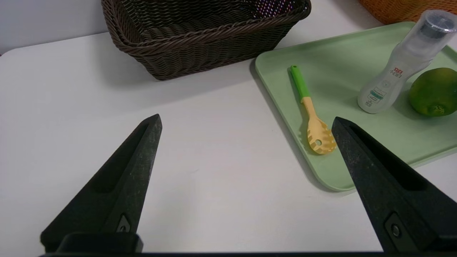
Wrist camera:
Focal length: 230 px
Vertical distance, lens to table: 0.29 meters
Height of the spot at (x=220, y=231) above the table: 0.00 meters
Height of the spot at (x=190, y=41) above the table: 0.10 meters
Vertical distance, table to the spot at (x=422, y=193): 0.22 meters
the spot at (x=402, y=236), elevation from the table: 0.22 meters
